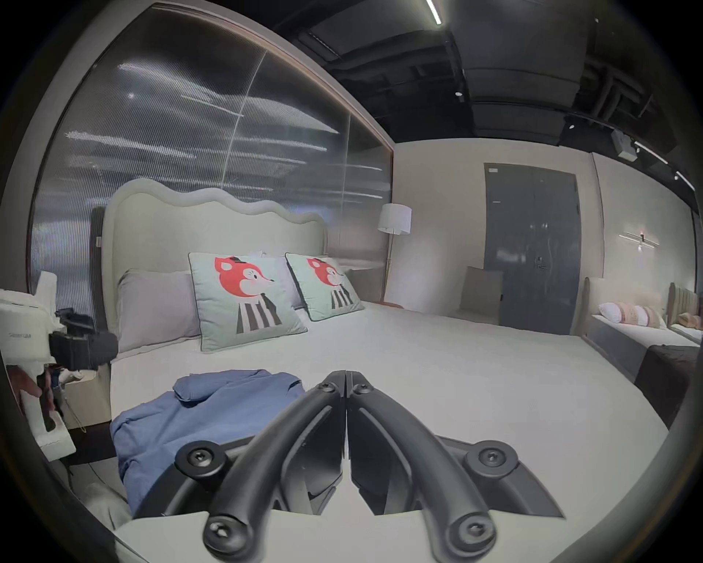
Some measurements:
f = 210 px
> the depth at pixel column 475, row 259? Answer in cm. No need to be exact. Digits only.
238
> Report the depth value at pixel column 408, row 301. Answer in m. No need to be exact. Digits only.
2.85
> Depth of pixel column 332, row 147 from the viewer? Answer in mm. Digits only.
1729
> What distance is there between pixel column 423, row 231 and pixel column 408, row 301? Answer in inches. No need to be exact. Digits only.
39
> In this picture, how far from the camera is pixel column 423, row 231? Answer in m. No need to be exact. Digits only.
2.71
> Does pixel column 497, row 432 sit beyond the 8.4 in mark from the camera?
Yes.
